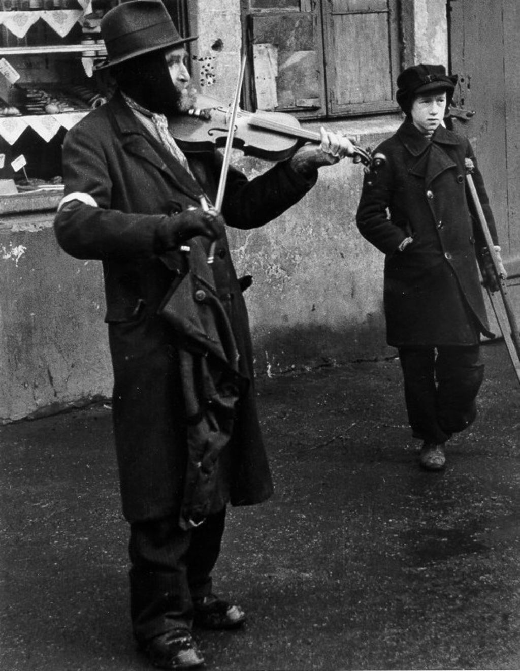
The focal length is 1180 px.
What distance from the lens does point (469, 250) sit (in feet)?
18.9

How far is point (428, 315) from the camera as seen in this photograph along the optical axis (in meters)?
5.70

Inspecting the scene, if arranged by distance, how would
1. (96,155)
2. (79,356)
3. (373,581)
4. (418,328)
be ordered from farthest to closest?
1. (79,356)
2. (418,328)
3. (373,581)
4. (96,155)

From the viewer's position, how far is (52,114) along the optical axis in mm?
7016

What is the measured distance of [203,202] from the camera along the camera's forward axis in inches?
140

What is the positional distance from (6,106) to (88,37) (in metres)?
0.65

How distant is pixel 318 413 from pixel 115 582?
2560 mm

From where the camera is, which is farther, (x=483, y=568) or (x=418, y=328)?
(x=418, y=328)

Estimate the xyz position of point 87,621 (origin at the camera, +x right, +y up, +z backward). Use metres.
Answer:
(-0.61, -1.01, -4.18)

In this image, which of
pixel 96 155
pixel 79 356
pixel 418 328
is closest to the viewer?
pixel 96 155

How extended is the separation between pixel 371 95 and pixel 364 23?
1.53ft

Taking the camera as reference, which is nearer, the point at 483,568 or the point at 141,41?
the point at 141,41

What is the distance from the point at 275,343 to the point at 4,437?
1.93 m

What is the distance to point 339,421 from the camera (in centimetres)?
670

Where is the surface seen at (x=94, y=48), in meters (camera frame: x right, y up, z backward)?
(-0.99, 1.72, -7.06)

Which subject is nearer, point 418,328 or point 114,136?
point 114,136

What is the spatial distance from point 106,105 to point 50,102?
3.37 m

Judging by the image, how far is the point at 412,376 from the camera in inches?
230

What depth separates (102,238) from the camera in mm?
3484

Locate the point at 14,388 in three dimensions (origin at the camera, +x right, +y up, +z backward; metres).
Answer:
(-1.39, -0.30, -6.71)

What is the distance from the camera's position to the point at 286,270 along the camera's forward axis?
7539 millimetres

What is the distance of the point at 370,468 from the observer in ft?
19.2

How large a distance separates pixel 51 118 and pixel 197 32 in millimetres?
1015
